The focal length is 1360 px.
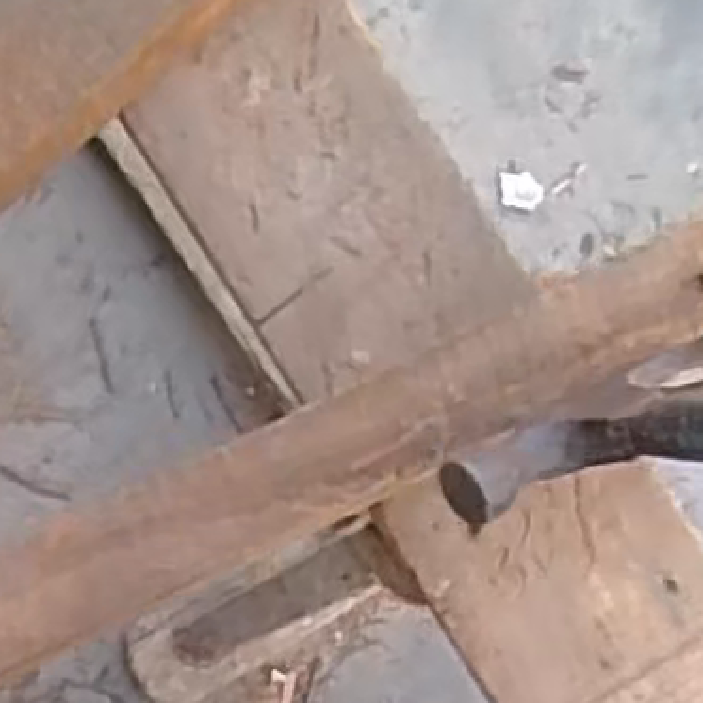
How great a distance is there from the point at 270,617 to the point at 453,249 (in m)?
0.602

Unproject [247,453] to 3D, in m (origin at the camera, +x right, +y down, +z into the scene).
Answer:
(-0.036, 0.036, 0.476)

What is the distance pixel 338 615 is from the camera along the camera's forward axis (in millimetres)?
1265

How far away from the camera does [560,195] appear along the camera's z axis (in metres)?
1.328

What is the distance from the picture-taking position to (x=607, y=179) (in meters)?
1.341

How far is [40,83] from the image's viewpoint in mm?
518

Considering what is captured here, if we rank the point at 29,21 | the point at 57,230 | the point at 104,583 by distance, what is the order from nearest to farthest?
the point at 104,583
the point at 29,21
the point at 57,230

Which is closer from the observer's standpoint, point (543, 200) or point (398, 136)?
point (398, 136)

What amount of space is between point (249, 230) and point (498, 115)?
814 millimetres

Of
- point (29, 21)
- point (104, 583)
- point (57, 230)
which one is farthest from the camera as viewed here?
point (57, 230)

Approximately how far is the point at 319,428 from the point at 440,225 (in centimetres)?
11.5

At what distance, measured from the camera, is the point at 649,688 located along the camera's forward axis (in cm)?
52.4

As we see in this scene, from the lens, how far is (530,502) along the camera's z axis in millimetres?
535

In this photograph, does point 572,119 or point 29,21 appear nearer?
point 29,21

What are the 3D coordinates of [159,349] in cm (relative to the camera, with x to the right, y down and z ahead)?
(-18.5, -0.1, 131.2)

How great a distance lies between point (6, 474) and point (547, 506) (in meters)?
0.847

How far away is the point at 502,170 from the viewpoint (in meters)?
1.326

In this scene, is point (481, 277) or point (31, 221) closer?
point (481, 277)

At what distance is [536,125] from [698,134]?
15.9 cm

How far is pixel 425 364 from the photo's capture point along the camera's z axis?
0.482 meters

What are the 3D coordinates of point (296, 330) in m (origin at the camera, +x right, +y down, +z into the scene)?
(-0.022, -0.008, 0.543)

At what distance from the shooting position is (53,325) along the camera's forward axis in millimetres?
1300

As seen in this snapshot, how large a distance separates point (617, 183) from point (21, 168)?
0.911 meters
